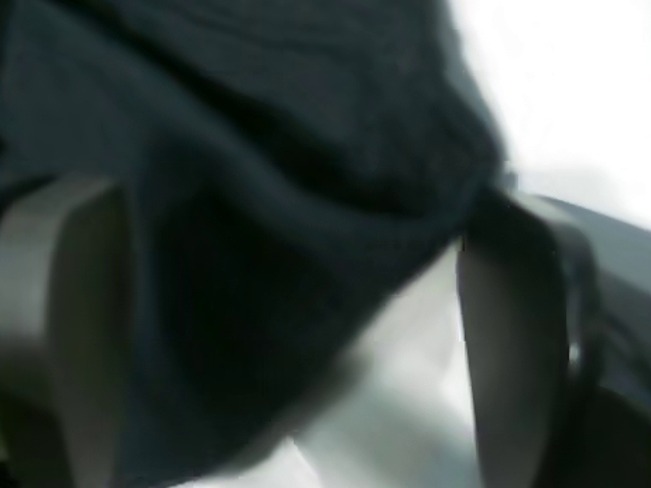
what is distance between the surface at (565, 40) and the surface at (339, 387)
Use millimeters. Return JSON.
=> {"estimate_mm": 63}
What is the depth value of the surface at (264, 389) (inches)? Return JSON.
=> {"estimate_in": 5.4}
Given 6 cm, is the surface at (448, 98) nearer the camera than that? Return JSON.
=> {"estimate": false}
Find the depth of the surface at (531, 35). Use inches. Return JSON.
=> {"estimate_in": 4.2}
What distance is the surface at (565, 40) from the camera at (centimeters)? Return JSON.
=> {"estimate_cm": 10.5}
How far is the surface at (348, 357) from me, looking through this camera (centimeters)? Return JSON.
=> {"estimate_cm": 12.7}
